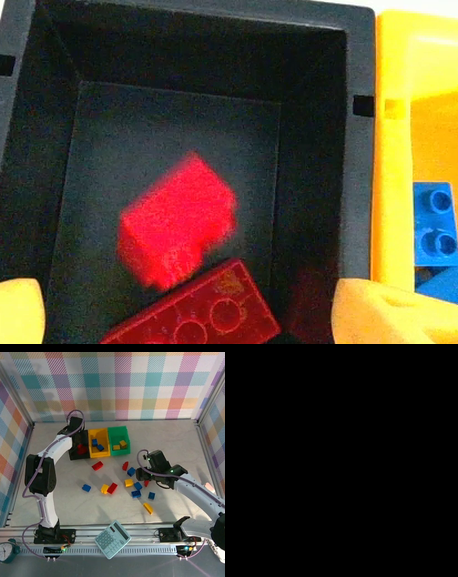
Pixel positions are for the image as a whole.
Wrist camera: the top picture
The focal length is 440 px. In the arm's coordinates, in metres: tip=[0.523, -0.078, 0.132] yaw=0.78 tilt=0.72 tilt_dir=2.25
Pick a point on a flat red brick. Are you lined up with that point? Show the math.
Flat red brick: pixel (191, 338)
Going straight down, the gripper lands at: (166, 279)
Gap right in the image ≈ 0.008 m
Gap up in the image ≈ -0.020 m
Image right, in the arm's axes = (cos(yaw), sin(yaw)) = (cos(0.78), sin(0.78)) = (0.711, 0.703)
Image up, in the arm's axes = (-sin(yaw), cos(yaw)) = (-0.703, 0.711)
Move = gap right · image right + gap up · image up = 0.008 · (0.711, 0.703) + (-0.020) · (-0.703, 0.711) = (0.020, -0.009) m
Target = tip + move = (0.523, -0.078) + (0.020, -0.009) = (0.543, -0.087) m
Length of the move = √(0.020² + (-0.009)²) = 0.022 m
Lined up (within 0.02 m)? 0.022 ≥ 0.02, so no
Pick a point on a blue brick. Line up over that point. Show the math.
Blue brick: pixel (435, 224)
Going straight down, the gripper lands at: (166, 279)
Gap right in the image ≈ 0.102 m
Gap up in the image ≈ 0.020 m
Image right, in the arm's axes = (cos(yaw), sin(yaw)) = (cos(0.78), sin(0.78)) = (0.711, 0.703)
Image up, in the arm's axes = (-sin(yaw), cos(yaw)) = (-0.703, 0.711)
Move = gap right · image right + gap up · image up = 0.102 · (0.711, 0.703) + 0.020 · (-0.703, 0.711) = (0.058, 0.086) m
Target = tip + move = (0.523, -0.078) + (0.058, 0.086) = (0.581, 0.008) m
Length of the move = √(0.058² + 0.086²) = 0.104 m
Lined up already (within 0.02 m)? 0.104 ≥ 0.02, so no
